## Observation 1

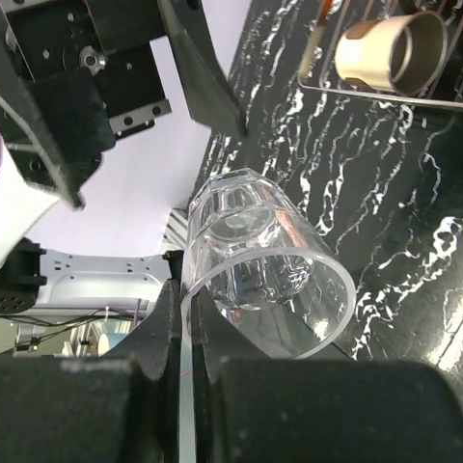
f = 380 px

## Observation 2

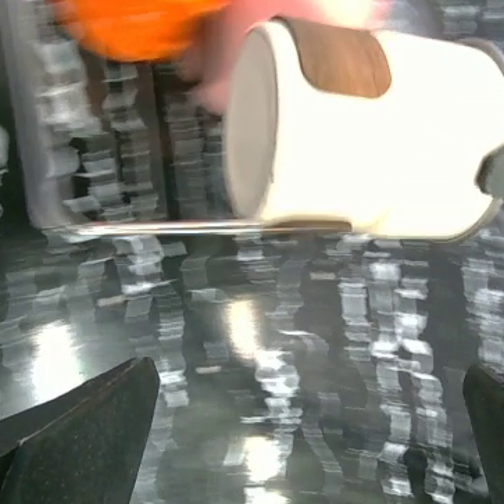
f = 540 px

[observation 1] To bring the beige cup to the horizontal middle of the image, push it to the left.
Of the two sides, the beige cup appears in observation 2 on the right.
